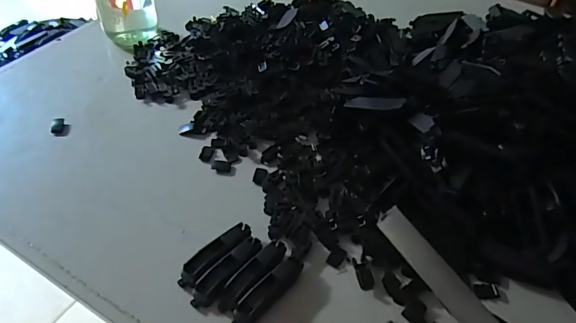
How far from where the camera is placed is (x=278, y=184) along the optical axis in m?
0.440

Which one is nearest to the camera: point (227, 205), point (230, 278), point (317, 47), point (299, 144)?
point (230, 278)

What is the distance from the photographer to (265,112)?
0.511 m

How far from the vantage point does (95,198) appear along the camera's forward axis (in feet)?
1.403

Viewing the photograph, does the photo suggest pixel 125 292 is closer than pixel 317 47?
Yes

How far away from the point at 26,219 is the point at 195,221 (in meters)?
0.159

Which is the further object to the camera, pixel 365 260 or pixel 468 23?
pixel 468 23

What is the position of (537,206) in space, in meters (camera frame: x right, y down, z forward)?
(0.225, 0.041, 0.391)

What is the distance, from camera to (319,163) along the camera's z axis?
460mm

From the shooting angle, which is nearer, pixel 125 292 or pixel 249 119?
pixel 125 292

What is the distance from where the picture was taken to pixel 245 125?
491 mm

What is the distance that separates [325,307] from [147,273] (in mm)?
155

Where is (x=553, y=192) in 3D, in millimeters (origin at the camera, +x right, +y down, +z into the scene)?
(240, 28, 391)

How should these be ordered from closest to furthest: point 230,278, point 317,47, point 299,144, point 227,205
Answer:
point 230,278
point 227,205
point 299,144
point 317,47

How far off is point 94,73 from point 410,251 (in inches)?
18.37

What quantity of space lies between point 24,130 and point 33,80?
98 mm

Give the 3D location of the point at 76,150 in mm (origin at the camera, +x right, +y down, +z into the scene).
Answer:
(-228, -12, 467)

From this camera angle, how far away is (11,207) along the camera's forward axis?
415mm

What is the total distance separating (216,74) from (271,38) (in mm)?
108

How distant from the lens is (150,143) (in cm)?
48.0

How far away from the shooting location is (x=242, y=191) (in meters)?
0.437

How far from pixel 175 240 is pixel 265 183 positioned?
104mm

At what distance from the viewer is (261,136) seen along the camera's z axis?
488 millimetres
